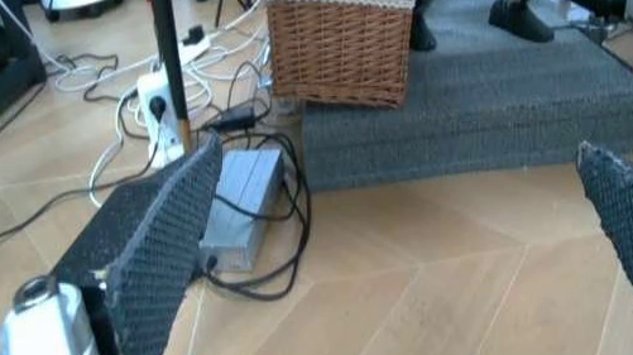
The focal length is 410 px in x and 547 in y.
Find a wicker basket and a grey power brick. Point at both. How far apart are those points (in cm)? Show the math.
Wicker basket: pixel (340, 28), depth ~ 83.2 cm
Grey power brick: pixel (243, 198), depth ~ 81.8 cm
Difference across the image ~ 32.3 cm
Depth difference = 83.2 - 81.8 = 1.4 cm
Total distance = sqrt(difference across the image**2 + depth difference**2) = sqrt(32.3**2 + 1.4**2) = 32.3 cm
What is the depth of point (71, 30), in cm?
191.8
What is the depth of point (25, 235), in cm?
86.5
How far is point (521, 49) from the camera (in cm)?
107.3
